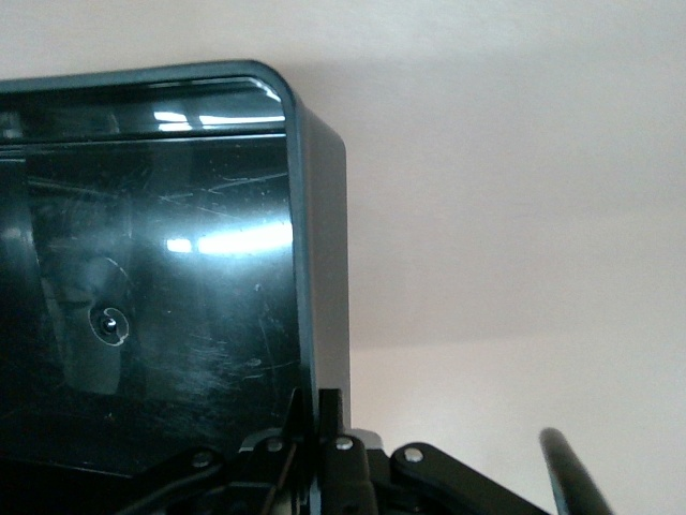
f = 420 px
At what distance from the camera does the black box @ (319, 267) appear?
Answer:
About 5.3 inches
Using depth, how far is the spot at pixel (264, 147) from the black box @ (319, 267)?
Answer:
About 4.0 inches
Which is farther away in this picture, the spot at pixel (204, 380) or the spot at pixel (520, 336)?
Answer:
The spot at pixel (520, 336)
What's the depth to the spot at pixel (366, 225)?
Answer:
About 14.5 inches
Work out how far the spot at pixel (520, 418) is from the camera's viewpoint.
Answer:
About 19.4 inches
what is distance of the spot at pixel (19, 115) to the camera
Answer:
About 7.6 inches
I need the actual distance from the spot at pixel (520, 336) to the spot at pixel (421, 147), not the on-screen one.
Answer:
About 9.2 inches
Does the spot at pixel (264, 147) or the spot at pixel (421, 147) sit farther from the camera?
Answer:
The spot at pixel (421, 147)
